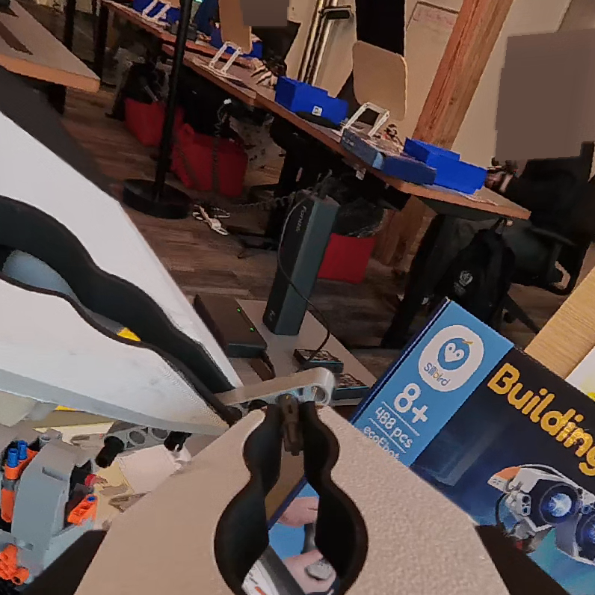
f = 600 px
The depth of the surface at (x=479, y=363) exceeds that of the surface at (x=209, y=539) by 0.304 m.
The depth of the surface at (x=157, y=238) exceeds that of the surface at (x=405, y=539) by 3.104 m.
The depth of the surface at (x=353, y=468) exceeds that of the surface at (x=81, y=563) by 0.024 m.
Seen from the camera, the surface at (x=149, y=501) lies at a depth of 0.096 m.
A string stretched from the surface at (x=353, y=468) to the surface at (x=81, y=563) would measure 0.049 m.
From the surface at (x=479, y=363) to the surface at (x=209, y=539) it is 0.331 m.
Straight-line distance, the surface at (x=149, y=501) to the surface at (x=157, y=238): 3.177 m.
